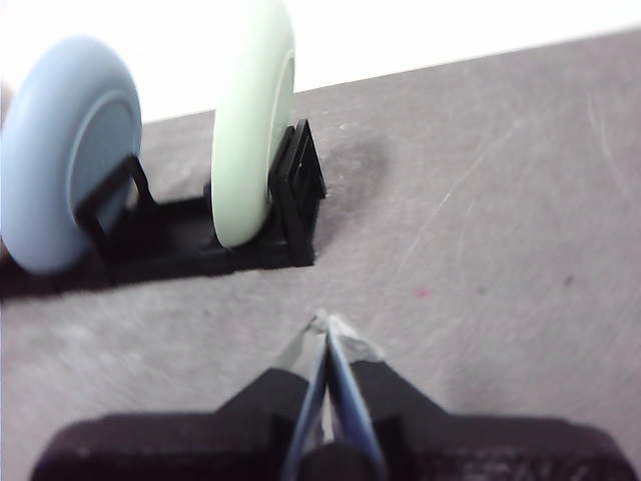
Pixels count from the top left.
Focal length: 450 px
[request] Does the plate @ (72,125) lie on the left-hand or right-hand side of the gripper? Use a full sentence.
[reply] Relative to the gripper, the plate @ (72,125) is on the left.
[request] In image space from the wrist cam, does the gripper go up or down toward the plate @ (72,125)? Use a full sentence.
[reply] In this camera frame, the fingers aim at the plate @ (72,125) once they move up.
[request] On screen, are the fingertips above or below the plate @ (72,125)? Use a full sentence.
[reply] In the picture, the fingertips are below the plate @ (72,125).
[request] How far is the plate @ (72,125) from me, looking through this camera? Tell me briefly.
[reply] Judging by eye, the plate @ (72,125) is 31.9cm from the camera.
